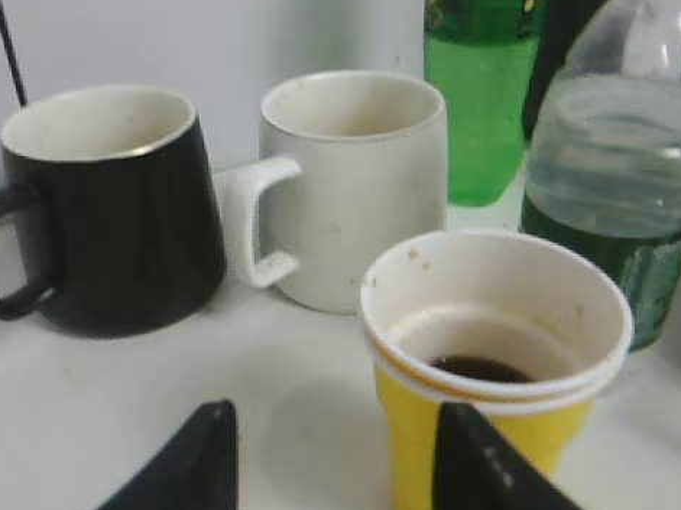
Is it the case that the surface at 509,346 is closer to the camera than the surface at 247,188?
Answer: yes
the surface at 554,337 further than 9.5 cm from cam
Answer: yes
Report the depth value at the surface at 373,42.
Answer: 47.8 cm
